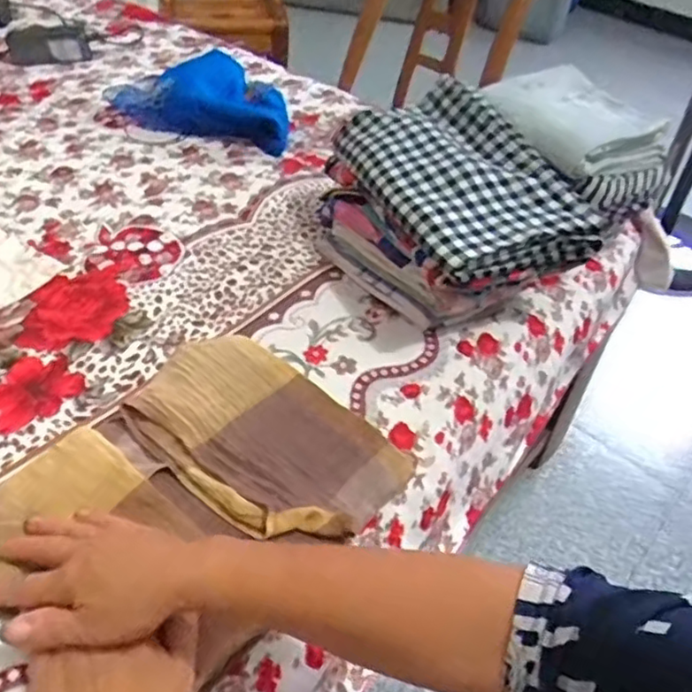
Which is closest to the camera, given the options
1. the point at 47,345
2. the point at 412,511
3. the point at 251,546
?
the point at 251,546

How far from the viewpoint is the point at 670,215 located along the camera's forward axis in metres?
1.68

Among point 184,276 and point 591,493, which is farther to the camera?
point 591,493

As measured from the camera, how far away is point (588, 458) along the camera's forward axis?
113.4 cm

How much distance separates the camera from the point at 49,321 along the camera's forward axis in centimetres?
63.0

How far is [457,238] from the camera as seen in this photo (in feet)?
1.85

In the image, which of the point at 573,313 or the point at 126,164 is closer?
the point at 573,313

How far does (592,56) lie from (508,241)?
183.7 centimetres

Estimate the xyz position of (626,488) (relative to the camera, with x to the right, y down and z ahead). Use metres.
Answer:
(0.479, 0.244, 1.096)

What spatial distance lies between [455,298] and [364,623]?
1.023 feet

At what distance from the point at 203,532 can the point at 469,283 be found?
30.2 cm

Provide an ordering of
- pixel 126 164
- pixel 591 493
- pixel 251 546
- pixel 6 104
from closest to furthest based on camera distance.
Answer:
pixel 251 546 → pixel 126 164 → pixel 6 104 → pixel 591 493

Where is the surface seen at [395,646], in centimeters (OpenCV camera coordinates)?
(2.7, 16.5, 35.3)

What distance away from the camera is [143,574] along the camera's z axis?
373mm

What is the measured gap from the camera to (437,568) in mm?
365

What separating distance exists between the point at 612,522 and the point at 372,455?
27.66 inches

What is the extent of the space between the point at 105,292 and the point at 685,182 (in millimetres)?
1458

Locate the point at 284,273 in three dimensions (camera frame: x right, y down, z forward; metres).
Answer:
(-0.067, -0.078, 0.696)

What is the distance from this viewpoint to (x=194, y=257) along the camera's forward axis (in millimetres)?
715

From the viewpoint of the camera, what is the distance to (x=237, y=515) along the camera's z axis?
0.47 metres

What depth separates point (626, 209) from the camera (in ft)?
2.23

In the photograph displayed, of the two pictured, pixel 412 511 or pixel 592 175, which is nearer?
pixel 412 511

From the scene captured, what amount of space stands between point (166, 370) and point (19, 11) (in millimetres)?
1011
